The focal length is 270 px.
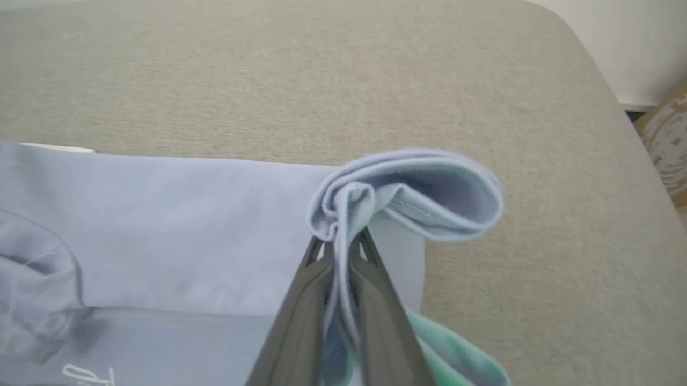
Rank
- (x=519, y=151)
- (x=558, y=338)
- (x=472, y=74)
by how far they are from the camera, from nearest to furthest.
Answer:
(x=558, y=338)
(x=519, y=151)
(x=472, y=74)

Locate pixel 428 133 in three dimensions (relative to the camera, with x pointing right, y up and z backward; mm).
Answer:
(74, 71, -232)

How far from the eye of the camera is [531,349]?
0.576 feet

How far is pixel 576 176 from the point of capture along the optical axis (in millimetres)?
220

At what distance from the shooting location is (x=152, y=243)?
0.612ft

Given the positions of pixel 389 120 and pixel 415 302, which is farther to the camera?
pixel 389 120

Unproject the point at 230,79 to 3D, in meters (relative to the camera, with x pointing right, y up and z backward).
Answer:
(-0.117, 0.139, -0.269)

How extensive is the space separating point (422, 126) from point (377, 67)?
3.61 inches

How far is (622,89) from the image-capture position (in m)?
0.62

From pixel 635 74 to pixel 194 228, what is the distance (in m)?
0.95

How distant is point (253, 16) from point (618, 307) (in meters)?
0.47

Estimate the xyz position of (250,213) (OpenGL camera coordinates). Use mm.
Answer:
(-70, 1, -197)

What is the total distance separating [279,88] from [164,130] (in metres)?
0.11

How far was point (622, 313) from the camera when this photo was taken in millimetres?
183

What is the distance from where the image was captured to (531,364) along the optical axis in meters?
0.17

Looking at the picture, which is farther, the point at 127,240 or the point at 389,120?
the point at 389,120

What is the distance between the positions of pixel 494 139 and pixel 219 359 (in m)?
0.27

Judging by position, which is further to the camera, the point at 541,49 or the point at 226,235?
the point at 541,49

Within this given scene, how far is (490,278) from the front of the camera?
18.7 cm

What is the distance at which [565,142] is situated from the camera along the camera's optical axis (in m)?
0.23

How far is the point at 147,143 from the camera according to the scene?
23.2 centimetres

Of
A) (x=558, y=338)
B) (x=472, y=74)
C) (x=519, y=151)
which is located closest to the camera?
(x=558, y=338)

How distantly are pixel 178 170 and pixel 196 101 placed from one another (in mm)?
103
